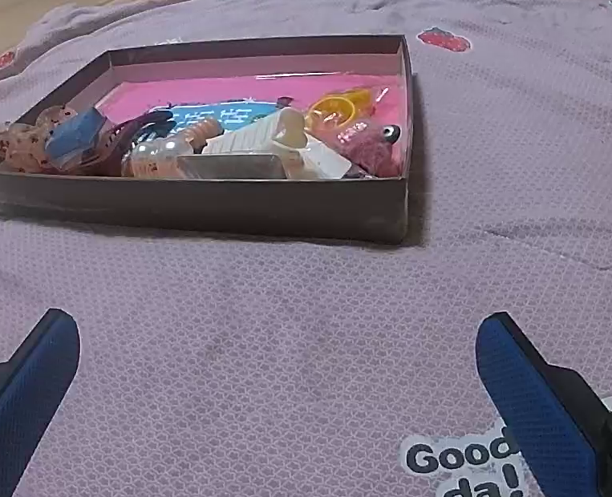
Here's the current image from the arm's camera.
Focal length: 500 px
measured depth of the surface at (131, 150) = 327 millimeters.
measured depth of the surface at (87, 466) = 176 millimeters.
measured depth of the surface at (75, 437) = 185 millimeters.
